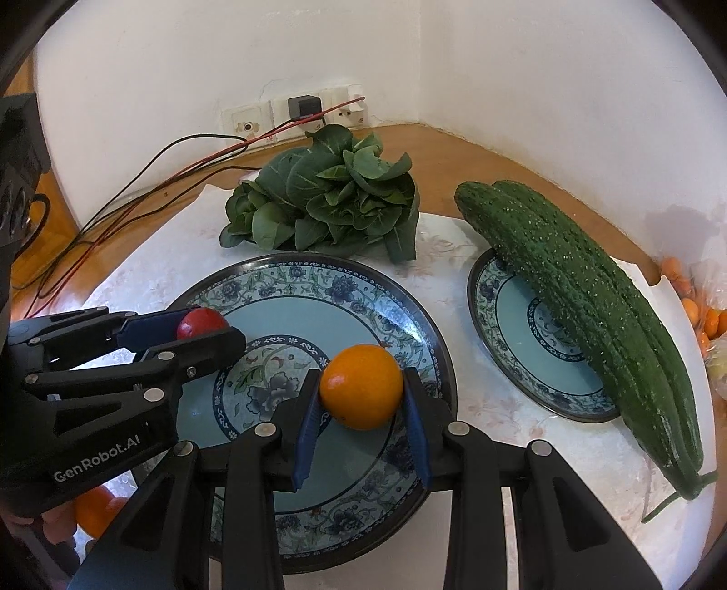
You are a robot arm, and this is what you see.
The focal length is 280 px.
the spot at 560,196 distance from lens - 31.1cm.
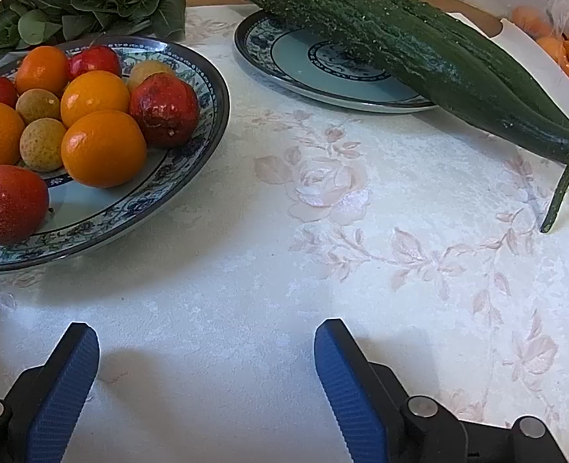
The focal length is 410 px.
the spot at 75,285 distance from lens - 13.2cm.
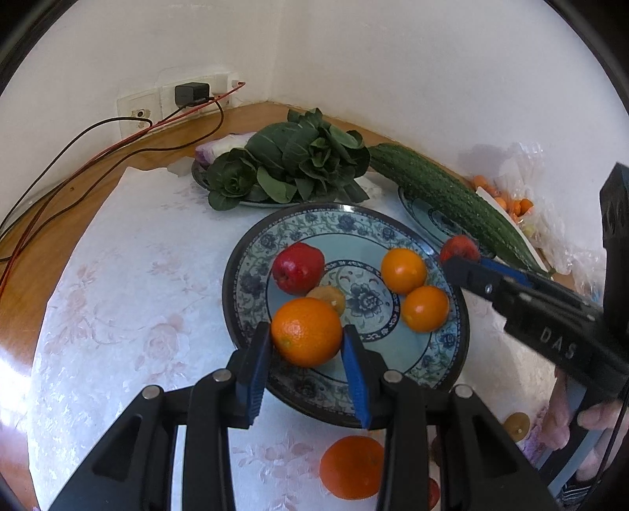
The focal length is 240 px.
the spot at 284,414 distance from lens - 11.2cm.
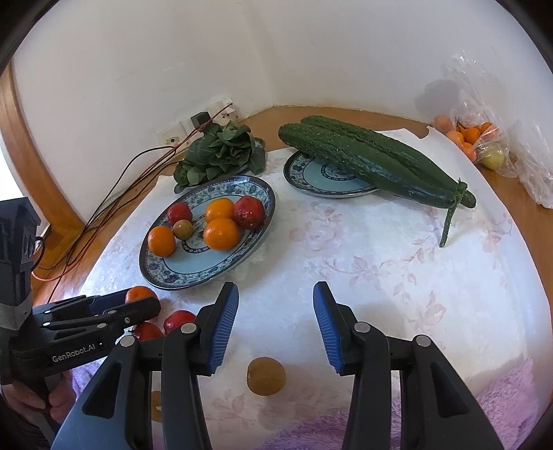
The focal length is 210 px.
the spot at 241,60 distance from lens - 53.4cm.
